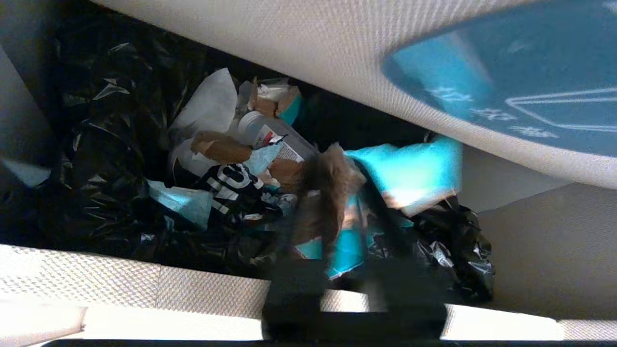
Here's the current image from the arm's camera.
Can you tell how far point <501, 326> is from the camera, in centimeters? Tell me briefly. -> Point <501, 326> sits 17.3 cm from the camera.
